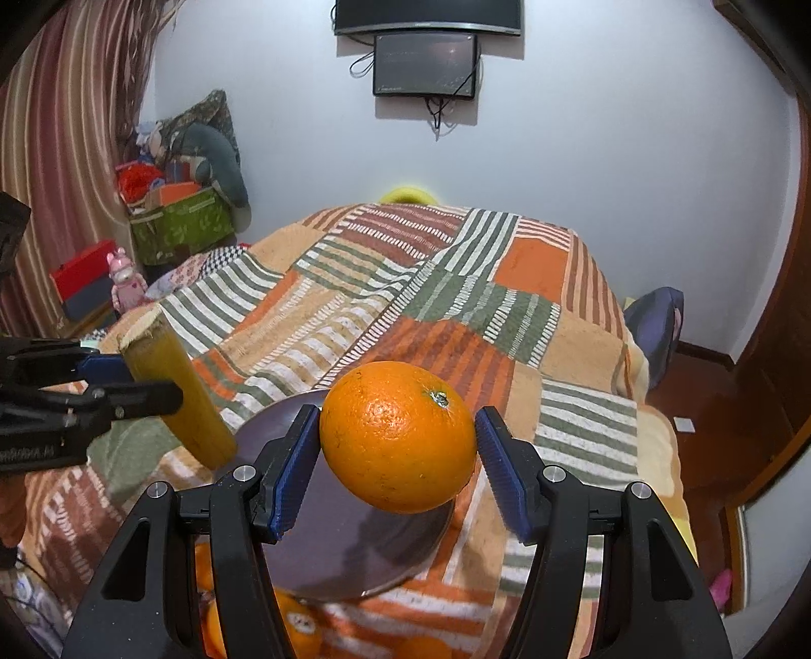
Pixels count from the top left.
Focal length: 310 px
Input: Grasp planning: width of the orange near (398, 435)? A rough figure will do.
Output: Looks like 2 in.
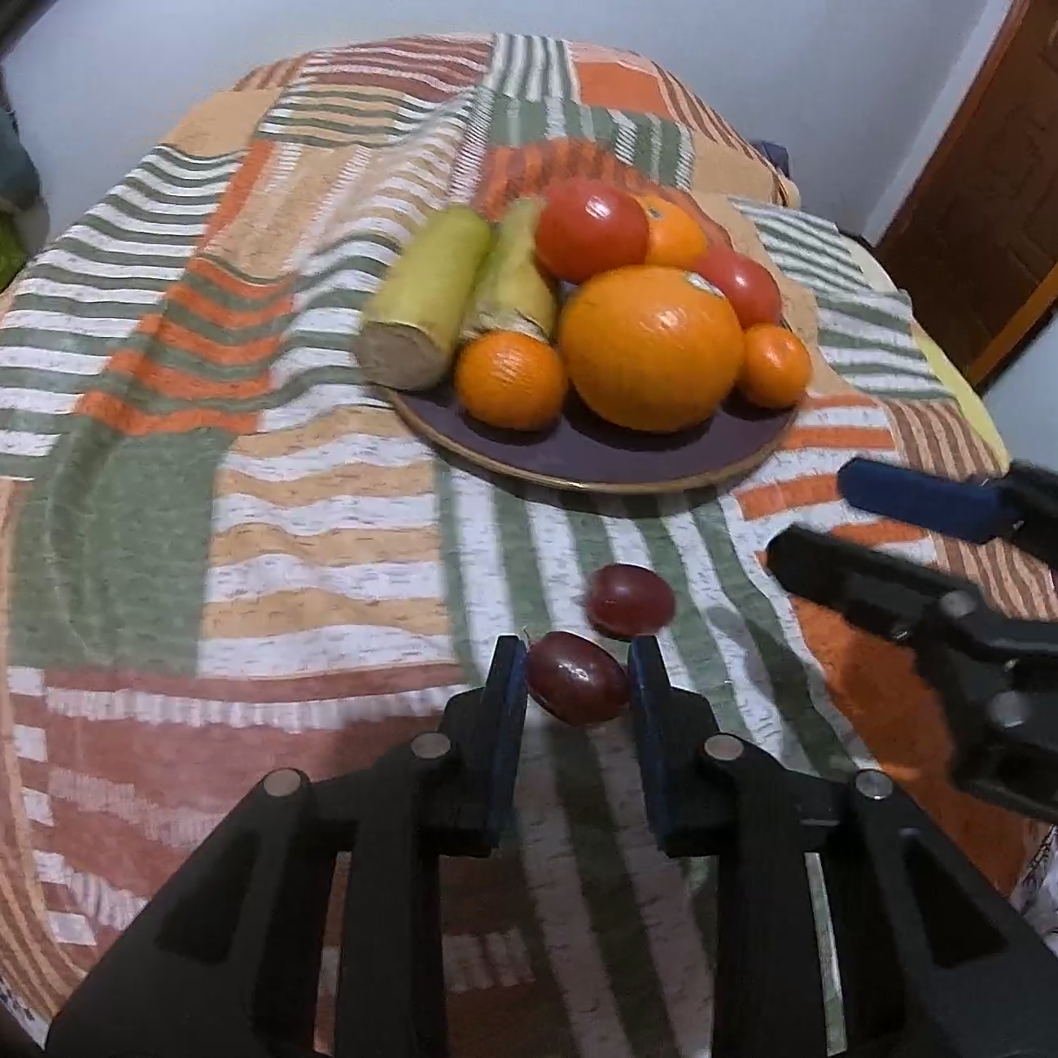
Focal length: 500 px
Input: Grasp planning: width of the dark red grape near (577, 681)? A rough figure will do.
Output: Looks like 1 in.
